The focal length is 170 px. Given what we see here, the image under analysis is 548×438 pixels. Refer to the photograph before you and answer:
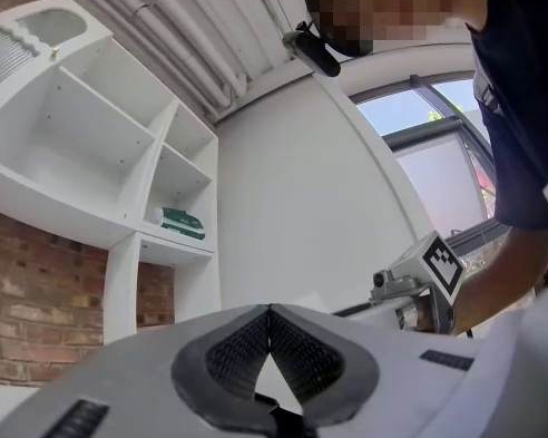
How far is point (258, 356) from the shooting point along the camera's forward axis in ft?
0.286

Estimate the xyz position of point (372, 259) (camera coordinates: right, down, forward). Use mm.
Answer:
(427, 174, 662)

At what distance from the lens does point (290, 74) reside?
48.45 inches

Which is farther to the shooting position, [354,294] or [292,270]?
[292,270]

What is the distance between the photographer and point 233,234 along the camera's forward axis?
3.266 feet

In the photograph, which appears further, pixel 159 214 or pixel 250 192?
pixel 250 192

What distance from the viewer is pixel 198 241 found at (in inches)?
20.52

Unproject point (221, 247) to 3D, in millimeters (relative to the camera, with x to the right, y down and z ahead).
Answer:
(-325, 179, 997)

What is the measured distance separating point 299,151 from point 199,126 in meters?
0.602

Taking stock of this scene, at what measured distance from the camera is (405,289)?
146mm

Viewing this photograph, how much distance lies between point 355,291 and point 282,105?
4.722 ft

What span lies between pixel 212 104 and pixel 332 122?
1.020m

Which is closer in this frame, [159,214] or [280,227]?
[159,214]

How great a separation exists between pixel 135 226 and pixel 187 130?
65.5cm

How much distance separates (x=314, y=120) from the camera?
106.0cm

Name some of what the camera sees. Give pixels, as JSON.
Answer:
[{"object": "window", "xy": [434, 145]}]

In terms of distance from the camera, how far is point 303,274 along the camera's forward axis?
759mm

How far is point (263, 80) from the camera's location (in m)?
1.294
